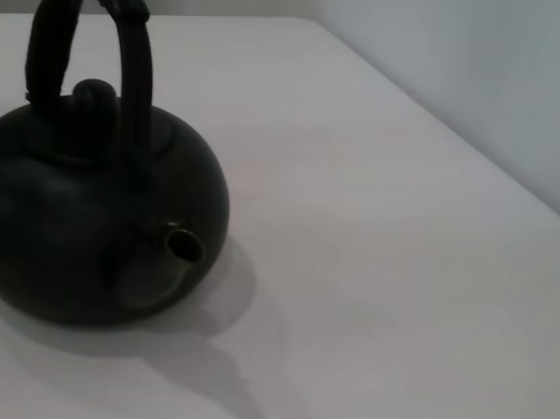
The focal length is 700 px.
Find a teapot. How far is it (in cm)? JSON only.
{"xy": [85, 229], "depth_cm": 28.7}
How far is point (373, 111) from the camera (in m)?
0.58
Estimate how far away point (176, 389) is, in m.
0.31
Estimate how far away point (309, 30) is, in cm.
73.2
